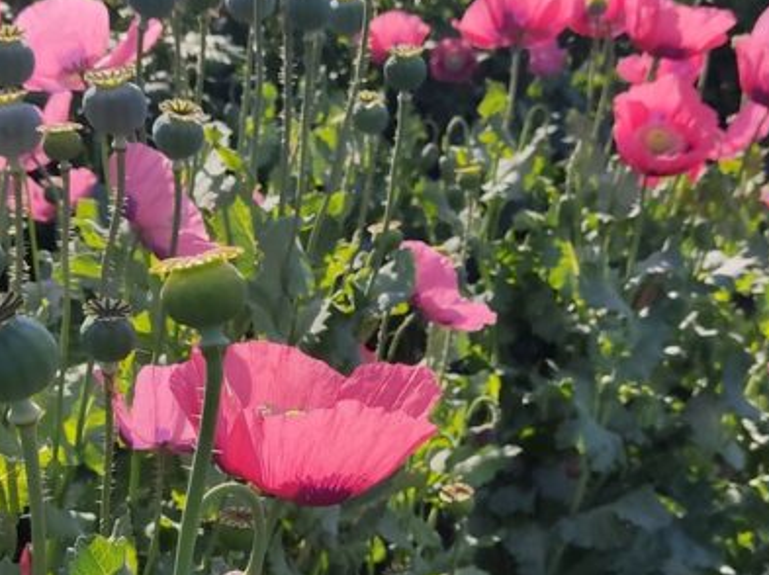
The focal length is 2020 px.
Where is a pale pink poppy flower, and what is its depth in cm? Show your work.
Position in the image: (312, 421)
Opposite edges: (179, 401), (433, 433)
Size in the image = sqrt((433 - 179)**2 + (433 - 401)**2) = 256 px
True size ~ 10.3 cm
Depth = focal length * true size / size in the image = 2020 * 10.3 / 256 = 81.3 cm
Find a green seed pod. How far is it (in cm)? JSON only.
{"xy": [0, 351], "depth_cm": 70.5}
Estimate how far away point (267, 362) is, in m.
0.880
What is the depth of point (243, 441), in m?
0.800
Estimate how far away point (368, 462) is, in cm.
80.9
